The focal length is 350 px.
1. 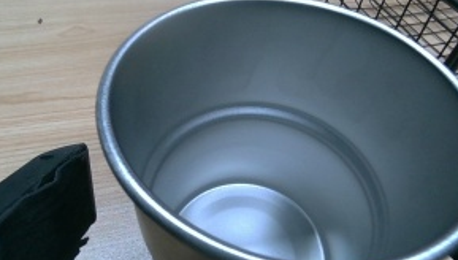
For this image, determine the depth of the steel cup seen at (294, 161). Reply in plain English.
Somewhere near 12.5 cm.
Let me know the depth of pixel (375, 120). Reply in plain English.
That's 9.8 cm.
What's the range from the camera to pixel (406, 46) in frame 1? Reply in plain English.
Around 8.6 cm.
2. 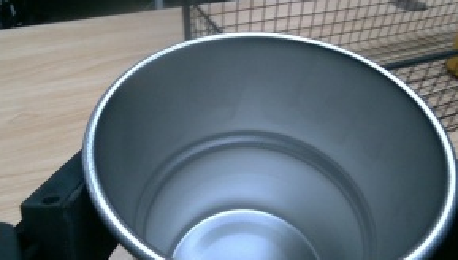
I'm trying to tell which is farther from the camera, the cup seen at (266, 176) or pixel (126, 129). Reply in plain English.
The more distant is the cup seen at (266, 176).
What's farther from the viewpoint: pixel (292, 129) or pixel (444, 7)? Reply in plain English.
It would be pixel (444, 7).
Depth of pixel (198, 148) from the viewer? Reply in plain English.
Looks like 10.4 cm.
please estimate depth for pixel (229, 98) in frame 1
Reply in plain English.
11.3 cm from the camera.
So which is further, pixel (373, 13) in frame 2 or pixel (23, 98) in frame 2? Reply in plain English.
Pixel (373, 13) in frame 2 is farther.
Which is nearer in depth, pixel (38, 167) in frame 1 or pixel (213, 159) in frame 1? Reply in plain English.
Pixel (38, 167) in frame 1, by the look of it.
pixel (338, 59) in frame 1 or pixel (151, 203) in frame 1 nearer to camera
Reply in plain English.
Pixel (151, 203) in frame 1 is in front.
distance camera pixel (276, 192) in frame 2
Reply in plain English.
Somewhere near 12.0 cm.
